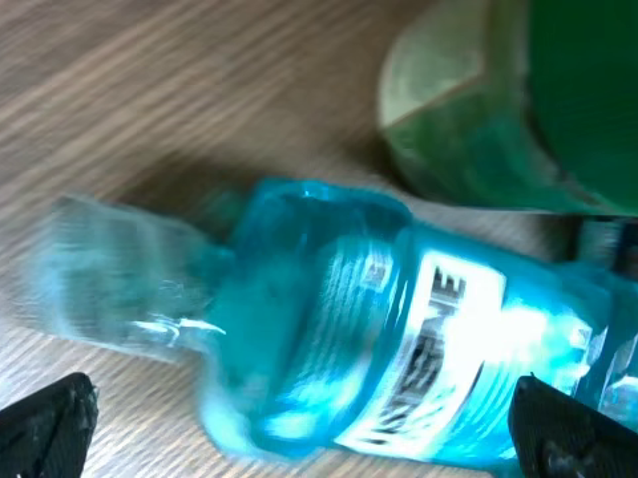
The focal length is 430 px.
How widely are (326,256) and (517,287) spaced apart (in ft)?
0.169

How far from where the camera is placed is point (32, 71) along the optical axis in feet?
0.356

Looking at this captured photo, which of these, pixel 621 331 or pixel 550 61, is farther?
pixel 621 331

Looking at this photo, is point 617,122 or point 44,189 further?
point 44,189

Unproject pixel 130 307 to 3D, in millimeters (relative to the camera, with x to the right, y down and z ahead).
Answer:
(-45, 16, 102)

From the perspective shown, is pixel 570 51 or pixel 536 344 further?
pixel 536 344

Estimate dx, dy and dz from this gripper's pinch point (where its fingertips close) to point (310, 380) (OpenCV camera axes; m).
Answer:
(0.002, -0.003, 0.001)

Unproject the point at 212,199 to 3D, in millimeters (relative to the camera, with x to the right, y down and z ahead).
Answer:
(-31, -12, 126)

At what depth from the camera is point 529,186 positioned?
0.314 ft

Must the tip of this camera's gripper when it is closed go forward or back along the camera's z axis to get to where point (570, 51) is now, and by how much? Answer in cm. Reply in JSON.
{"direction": "back", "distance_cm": 2.2}

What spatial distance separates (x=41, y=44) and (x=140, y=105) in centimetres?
2.8

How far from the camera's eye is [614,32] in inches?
2.59

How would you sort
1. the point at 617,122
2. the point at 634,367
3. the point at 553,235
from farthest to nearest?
the point at 553,235, the point at 634,367, the point at 617,122

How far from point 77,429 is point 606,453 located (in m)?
0.096

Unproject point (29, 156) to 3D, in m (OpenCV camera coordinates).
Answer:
(-0.076, -0.022, 0.110)

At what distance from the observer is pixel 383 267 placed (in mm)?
97

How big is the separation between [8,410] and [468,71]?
11.2 centimetres

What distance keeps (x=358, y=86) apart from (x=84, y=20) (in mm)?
80

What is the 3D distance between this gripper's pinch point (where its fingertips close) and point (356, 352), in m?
0.015

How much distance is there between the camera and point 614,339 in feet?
0.400

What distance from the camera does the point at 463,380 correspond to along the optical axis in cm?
10.7

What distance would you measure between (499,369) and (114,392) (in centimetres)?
10.5

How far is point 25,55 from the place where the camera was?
0.108 m

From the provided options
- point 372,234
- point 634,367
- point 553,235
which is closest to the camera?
point 372,234

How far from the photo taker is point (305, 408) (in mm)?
97

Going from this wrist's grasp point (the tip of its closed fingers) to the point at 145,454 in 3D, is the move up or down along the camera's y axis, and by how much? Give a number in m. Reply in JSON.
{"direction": "down", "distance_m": 0.029}

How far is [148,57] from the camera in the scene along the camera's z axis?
0.117 m
